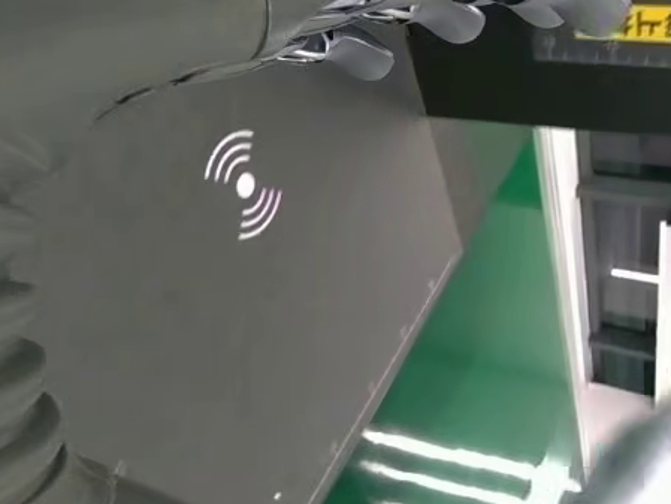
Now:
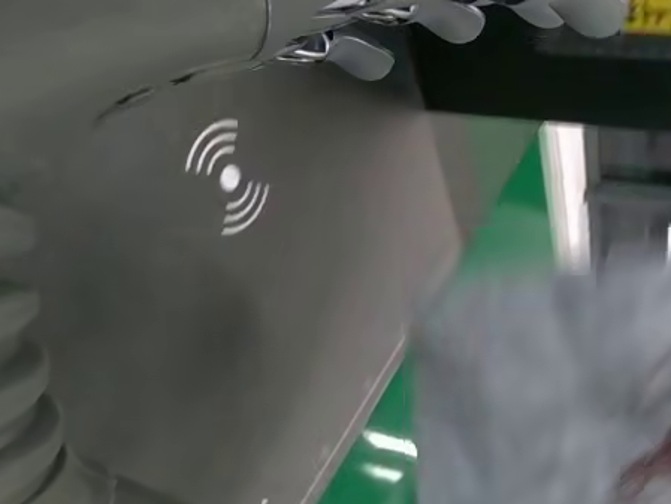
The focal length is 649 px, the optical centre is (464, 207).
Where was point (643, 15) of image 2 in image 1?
[637, 25]
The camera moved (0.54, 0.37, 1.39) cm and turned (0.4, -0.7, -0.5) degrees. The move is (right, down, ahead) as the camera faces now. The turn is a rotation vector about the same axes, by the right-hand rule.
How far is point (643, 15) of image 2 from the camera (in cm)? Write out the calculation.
Match in image 1: (637, 25)
Lens distortion: small
Corrected for the turn = (637, 25) rotated by (-0.4, 0.7, 0.5) degrees = (647, 31)
Disparity in y = 31 - 15 = 16 px
Pixels from centre = 31 - 207 = -176 px
Depth = (focal length * move down - pixels from centre * move ahead) / disparity = (649 * 0.37 - (-176) * 1.39) / 16 = (240.13 - (-244.64)) / 16 = 484.77 / 16 = 30.3 cm
